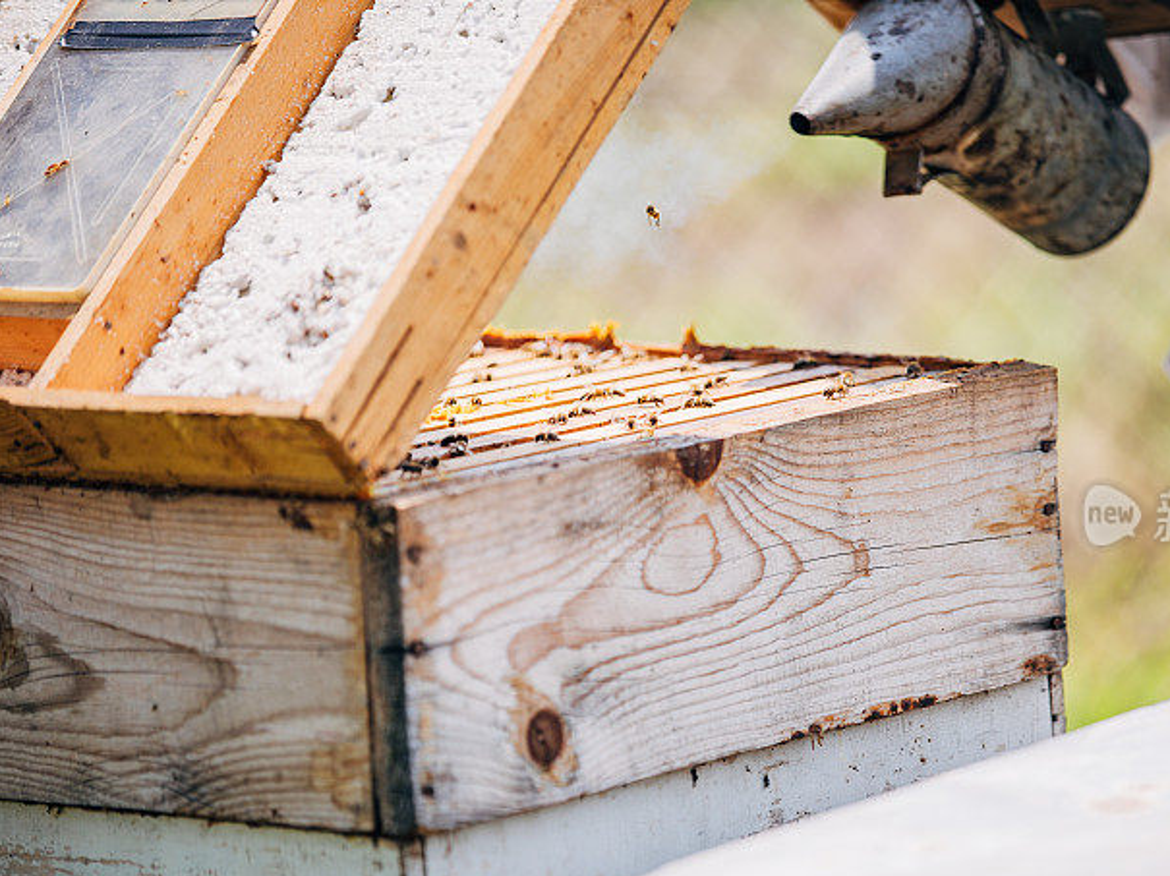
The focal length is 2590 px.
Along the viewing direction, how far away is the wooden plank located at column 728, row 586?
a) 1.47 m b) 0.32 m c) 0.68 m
a)

